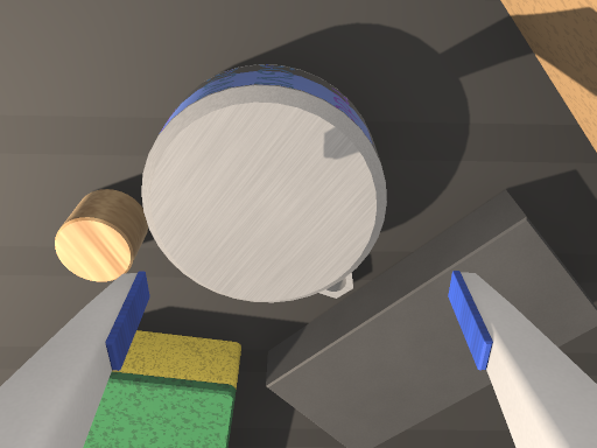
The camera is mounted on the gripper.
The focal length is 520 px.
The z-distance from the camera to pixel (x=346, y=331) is 8.7 inches.
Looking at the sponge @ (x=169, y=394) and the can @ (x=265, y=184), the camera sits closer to the can.
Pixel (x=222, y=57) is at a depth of 7.3 inches.
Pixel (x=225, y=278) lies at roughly 7.5 inches from the camera.
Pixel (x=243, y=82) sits 6.4 inches from the camera.
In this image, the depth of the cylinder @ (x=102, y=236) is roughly 7.6 inches.
